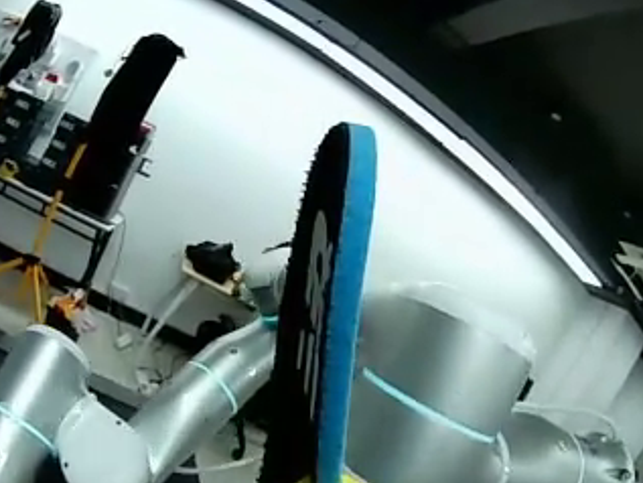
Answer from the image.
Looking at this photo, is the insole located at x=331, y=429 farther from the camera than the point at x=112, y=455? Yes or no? no
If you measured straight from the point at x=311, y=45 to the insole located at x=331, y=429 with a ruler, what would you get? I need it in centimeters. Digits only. 322.9
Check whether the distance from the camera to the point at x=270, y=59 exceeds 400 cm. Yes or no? no
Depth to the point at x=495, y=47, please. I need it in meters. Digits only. 2.818
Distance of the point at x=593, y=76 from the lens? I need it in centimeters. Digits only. 235.1
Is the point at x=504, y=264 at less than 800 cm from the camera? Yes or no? yes
